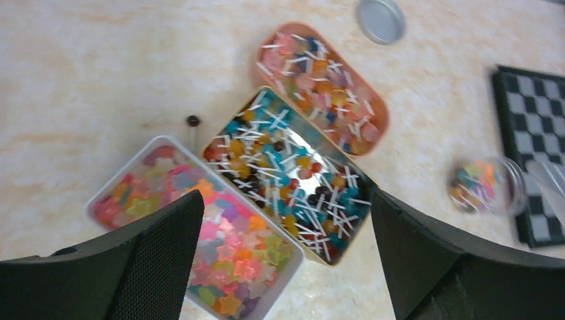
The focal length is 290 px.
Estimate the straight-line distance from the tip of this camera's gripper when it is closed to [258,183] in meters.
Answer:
0.18

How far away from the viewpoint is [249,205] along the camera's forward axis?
31.2 centimetres

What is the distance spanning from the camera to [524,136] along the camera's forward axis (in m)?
0.50

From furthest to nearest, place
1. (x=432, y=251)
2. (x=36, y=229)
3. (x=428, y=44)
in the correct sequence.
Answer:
(x=428, y=44), (x=36, y=229), (x=432, y=251)

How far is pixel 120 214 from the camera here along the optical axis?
27.3cm

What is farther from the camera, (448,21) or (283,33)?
(448,21)

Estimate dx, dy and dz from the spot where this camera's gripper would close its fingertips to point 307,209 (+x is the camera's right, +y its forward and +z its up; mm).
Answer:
(24, 195, -40)

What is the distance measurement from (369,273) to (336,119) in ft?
0.67

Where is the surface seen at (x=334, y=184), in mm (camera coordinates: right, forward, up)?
(58, 360, -30)

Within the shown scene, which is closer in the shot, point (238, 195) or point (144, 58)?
point (238, 195)

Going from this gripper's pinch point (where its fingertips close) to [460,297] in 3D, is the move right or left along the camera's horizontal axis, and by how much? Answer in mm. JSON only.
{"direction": "right", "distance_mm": 44}

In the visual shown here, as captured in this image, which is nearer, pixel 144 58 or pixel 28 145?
pixel 28 145

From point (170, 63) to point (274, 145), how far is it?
6.19 inches

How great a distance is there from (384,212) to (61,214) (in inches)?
12.12

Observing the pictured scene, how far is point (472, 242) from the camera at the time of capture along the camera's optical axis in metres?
0.08

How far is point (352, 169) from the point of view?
356 millimetres

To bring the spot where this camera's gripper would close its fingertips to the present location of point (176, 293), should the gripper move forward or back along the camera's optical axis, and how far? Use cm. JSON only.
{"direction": "back", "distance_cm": 3.7}

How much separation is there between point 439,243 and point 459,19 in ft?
1.96

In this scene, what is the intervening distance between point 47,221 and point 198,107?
0.616 feet

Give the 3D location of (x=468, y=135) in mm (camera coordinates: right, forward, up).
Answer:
(305, 480, 41)

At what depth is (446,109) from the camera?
475mm

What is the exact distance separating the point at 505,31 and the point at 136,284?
74.3cm

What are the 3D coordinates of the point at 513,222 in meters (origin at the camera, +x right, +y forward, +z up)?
(0.379, 0.476, -0.104)

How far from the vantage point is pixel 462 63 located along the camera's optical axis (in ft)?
1.67

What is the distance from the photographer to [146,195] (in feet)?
0.94

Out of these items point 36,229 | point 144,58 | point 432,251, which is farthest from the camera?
point 144,58

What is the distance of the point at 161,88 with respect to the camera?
33.3cm
